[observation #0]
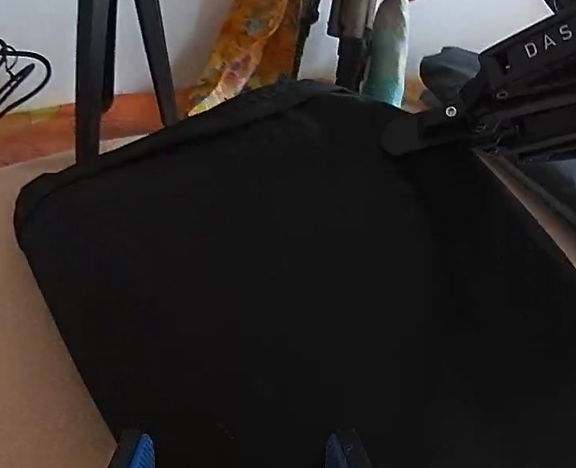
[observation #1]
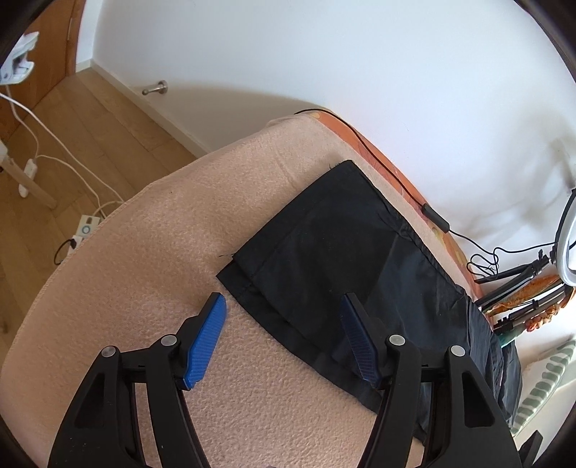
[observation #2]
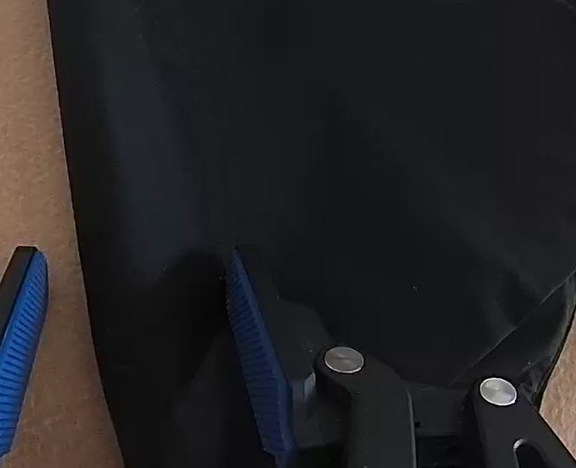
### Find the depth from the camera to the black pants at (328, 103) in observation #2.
roughly 15.7 centimeters

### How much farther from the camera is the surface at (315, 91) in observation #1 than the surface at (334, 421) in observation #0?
19.4 centimeters

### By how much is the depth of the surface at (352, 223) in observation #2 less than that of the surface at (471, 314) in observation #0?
3.4 centimeters

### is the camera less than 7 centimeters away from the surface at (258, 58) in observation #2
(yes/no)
no

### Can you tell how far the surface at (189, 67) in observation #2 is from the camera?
roughly 14.6 centimeters

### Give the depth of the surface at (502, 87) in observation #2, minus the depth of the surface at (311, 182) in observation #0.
-4.0 centimeters

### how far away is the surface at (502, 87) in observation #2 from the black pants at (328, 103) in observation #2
roughly 7.3 centimeters

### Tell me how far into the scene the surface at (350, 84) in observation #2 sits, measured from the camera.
roughly 16.2 centimeters

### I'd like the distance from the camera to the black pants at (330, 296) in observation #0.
roughly 18.2 centimeters

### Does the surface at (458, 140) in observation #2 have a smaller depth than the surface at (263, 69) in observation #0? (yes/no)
yes

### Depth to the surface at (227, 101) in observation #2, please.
roughly 14.7 centimeters

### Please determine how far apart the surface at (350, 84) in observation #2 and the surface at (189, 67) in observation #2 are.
roughly 5.1 centimeters

